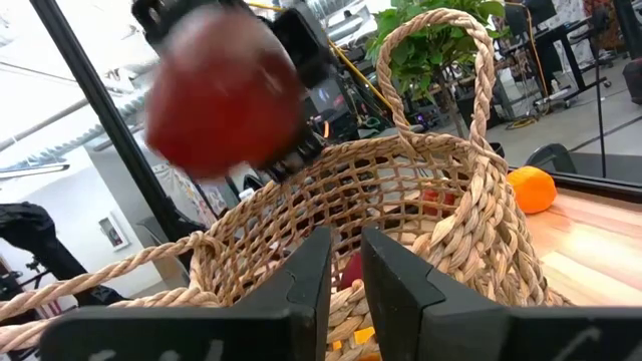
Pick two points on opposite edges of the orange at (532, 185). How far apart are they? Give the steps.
True size ≈ 7.3 cm
Endpoints: (525, 167), (542, 209)
Size in the image = √((542 − 525)² + (209 − 167)²) = 45 px
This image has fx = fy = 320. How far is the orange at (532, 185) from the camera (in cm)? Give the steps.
Distance = focal length × true size / size in the image = 320 × 7.3 / 45 = 51.9 cm
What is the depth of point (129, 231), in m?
5.038
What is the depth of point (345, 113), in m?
1.099
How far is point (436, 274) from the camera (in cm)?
7.0
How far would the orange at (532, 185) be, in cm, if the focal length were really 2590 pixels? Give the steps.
Distance = focal length × true size / size in the image = 2590 × 7.3 / 45 = 420.2 cm
